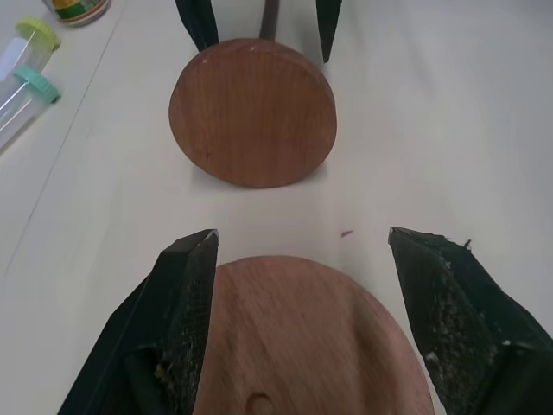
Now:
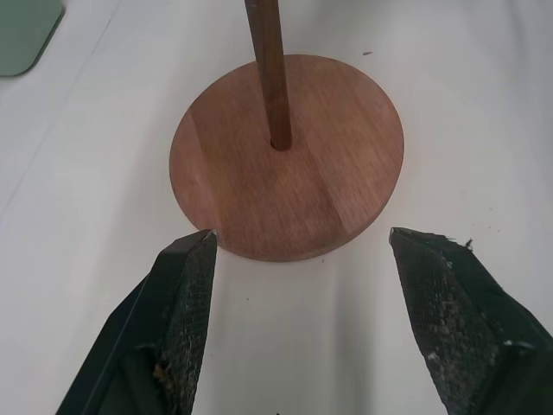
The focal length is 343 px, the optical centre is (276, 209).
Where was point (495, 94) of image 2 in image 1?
[524, 283]
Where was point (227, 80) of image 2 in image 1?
hidden
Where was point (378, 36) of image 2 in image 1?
[354, 210]
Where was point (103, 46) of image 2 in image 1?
[25, 255]
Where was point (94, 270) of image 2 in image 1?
out of view
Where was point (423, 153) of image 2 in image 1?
hidden
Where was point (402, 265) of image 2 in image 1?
on the gripper
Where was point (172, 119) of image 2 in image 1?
hidden
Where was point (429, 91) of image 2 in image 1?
hidden
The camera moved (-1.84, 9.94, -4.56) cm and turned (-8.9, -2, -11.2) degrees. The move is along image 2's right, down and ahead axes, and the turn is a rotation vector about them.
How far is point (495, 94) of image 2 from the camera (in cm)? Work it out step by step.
In image 1: (524, 283)
Lens distortion: small
Without the rotation = (524, 283) rotated by (8.9, 2, 11.2) degrees = (520, 277)
Shift in y = 277 - 94 = 183 px
Pixels from centre = 277 - 209 = 68 px
Depth = (focal length * move down - pixels from centre * move ahead) / shift = (343 * 9.94 - 68 * (-4.56)) / 183 = (3409.42 - (-310.08)) / 183 = 3719.5 / 183 = 20.3 cm
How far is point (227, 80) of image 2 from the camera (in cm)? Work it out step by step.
In image 1: hidden, so can't triangulate
Estimated depth ≈ 22.6 cm
